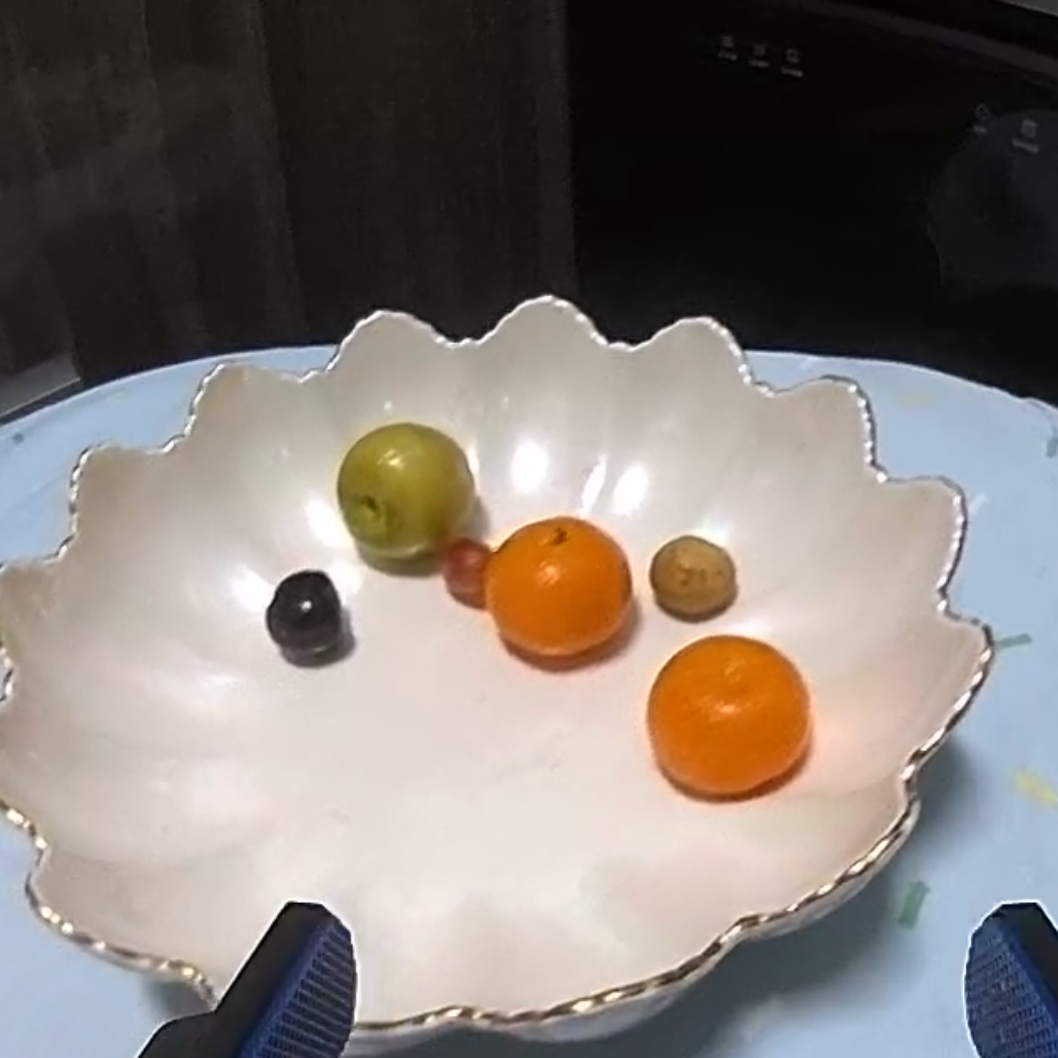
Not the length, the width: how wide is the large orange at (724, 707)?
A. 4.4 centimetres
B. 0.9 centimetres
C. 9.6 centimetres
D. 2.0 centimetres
A.
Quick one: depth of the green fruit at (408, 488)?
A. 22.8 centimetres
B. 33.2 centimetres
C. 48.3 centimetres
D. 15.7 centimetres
B.
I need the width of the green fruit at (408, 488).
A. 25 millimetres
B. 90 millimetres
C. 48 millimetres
C.
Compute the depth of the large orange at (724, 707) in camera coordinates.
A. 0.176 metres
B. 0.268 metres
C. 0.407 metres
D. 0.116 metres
B.
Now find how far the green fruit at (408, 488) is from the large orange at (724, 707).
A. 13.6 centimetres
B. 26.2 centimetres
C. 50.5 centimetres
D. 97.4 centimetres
A.
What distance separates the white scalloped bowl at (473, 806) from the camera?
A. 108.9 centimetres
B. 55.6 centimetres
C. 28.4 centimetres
C.
